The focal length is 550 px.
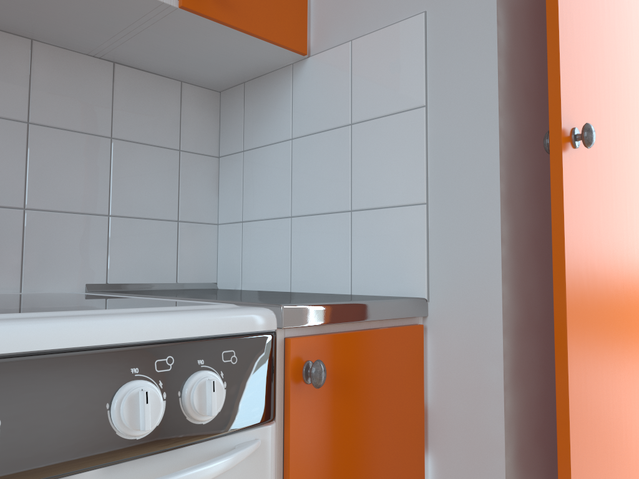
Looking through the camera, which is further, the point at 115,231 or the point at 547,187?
the point at 115,231

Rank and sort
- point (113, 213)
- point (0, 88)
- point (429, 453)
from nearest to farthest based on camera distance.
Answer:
point (429, 453), point (0, 88), point (113, 213)

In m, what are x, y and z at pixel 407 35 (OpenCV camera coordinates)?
(0.21, -0.39, 1.09)

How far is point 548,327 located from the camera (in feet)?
3.44

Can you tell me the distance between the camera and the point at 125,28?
115cm

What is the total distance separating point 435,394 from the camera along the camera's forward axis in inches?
39.6

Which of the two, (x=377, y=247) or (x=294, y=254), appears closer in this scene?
(x=377, y=247)

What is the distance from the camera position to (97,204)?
129cm

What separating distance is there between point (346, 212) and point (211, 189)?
1.57ft

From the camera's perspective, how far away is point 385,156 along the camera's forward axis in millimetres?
1111

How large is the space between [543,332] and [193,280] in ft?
2.80

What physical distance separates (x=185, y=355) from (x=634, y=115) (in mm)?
929

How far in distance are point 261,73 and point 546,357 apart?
0.93m

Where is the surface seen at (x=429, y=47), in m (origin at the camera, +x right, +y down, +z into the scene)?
(0.24, -0.36, 1.06)

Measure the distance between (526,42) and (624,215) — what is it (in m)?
0.37

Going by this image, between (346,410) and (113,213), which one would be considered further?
(113,213)

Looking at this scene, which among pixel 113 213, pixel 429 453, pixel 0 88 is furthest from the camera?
pixel 113 213

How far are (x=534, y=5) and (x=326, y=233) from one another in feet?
2.01

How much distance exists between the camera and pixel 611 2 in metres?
1.00

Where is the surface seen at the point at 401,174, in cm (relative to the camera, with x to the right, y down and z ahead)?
(19, -11, 108)

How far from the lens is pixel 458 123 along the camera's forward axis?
1.00 meters

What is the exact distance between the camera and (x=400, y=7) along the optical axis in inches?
43.8

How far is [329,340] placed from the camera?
2.75 ft
